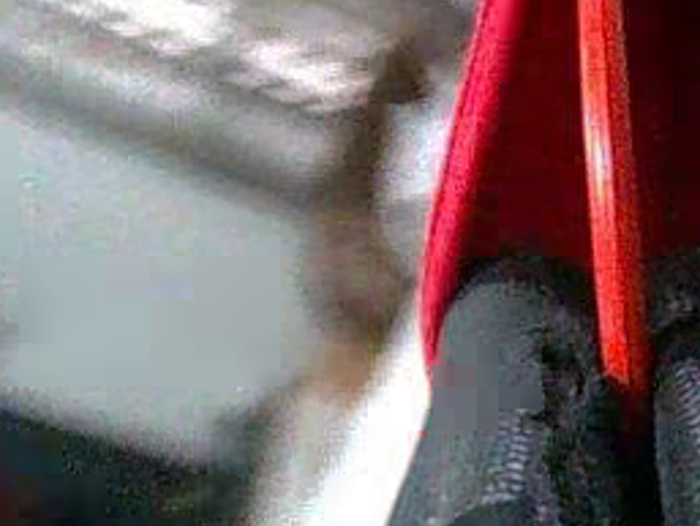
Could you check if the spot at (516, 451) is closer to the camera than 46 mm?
No.

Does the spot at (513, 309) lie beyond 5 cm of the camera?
Yes.

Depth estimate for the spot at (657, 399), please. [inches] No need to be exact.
3 in.

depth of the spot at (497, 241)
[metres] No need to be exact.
0.10 m.

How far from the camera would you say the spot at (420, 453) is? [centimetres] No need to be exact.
7 cm.

